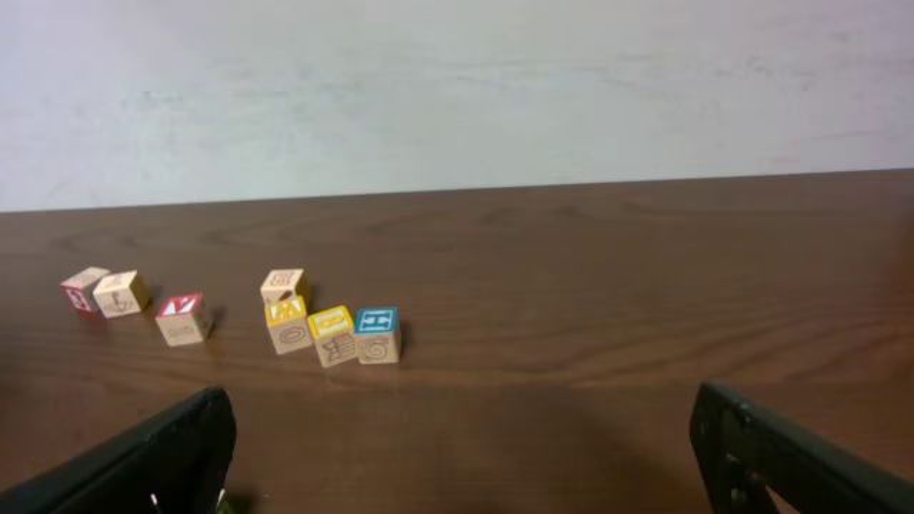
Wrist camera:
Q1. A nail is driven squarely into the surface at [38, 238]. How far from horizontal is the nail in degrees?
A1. 90°.

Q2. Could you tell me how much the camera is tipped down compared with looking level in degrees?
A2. 32°.

